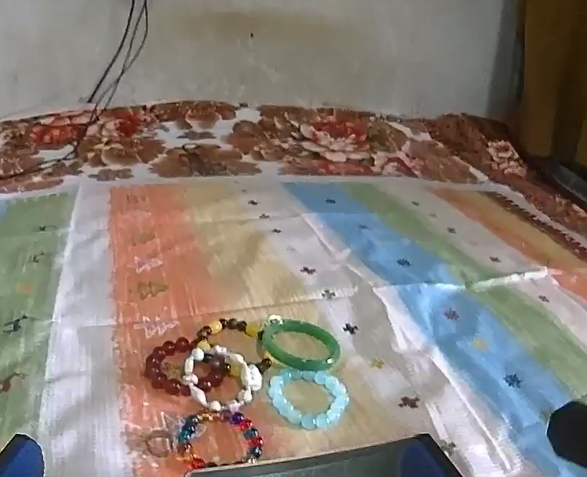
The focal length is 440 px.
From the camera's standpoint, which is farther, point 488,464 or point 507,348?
point 507,348

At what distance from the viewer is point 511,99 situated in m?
1.430

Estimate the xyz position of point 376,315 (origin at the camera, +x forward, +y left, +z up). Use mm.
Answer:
(466, -91, -80)

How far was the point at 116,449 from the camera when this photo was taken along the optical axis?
0.265 m

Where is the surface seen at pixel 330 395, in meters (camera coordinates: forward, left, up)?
(0.354, -0.034, -0.130)

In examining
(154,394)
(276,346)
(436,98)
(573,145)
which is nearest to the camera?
(154,394)

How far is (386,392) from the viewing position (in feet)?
1.195

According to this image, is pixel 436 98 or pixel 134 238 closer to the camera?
pixel 134 238

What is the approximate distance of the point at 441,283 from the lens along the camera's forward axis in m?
0.554

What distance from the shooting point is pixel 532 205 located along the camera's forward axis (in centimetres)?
102.5

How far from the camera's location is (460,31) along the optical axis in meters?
1.266

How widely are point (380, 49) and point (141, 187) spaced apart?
2.802 ft

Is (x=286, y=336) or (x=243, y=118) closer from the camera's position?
(x=286, y=336)

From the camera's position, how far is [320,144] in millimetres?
1076

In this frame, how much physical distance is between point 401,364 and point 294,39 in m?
0.991

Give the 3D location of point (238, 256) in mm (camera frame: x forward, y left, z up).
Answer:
(559, 69, -22)

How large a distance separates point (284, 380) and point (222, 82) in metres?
0.946

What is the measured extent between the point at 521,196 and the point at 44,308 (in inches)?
43.66

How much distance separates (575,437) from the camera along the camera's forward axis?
0.333 ft

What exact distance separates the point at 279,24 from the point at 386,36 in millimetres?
326

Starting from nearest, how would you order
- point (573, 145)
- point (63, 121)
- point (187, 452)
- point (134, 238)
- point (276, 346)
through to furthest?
point (187, 452), point (276, 346), point (134, 238), point (63, 121), point (573, 145)

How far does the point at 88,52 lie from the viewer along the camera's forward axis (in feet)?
3.155

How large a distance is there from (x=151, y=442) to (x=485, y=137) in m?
1.269
